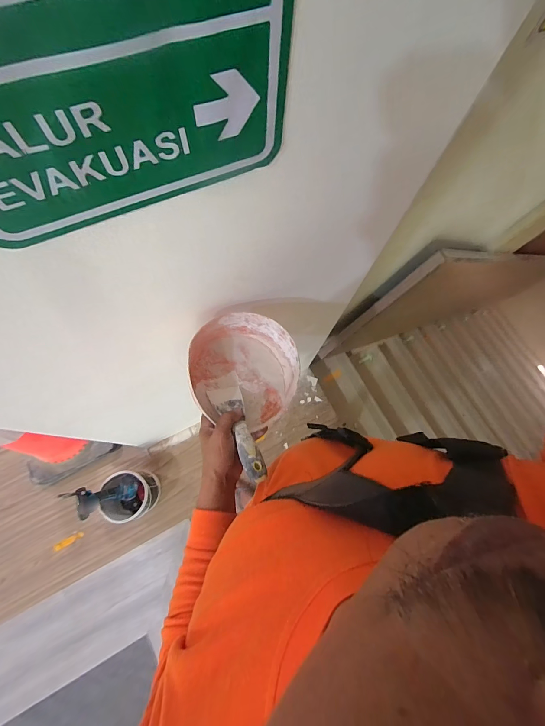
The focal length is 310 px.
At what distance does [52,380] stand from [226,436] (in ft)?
2.378

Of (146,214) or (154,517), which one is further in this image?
(154,517)

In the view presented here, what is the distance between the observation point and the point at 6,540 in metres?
1.218

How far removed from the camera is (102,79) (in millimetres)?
212

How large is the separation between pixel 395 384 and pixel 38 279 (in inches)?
69.14

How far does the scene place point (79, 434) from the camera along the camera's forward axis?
102.8 cm

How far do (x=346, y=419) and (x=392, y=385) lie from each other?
428mm

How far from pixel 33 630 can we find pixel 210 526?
1.370 meters

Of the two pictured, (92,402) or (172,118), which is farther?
(92,402)

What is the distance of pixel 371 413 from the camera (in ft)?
5.433

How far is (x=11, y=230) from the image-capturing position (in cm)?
27.2

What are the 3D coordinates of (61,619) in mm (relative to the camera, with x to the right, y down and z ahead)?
(-825, 1004, 1212)

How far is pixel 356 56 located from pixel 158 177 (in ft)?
0.695

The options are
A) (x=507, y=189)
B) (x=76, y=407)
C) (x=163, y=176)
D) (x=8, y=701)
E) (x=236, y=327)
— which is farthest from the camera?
(x=8, y=701)

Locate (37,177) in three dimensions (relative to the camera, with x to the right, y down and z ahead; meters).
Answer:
(-0.186, -0.146, 0.246)

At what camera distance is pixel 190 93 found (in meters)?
0.244

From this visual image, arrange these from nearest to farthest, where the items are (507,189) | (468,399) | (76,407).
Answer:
(507,189), (76,407), (468,399)

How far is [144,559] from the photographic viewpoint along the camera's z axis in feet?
4.004

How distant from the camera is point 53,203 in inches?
10.68

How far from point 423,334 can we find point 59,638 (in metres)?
2.654

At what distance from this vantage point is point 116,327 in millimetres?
1102

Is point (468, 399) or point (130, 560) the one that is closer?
point (130, 560)

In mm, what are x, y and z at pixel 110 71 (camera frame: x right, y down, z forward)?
(-111, -198, 212)
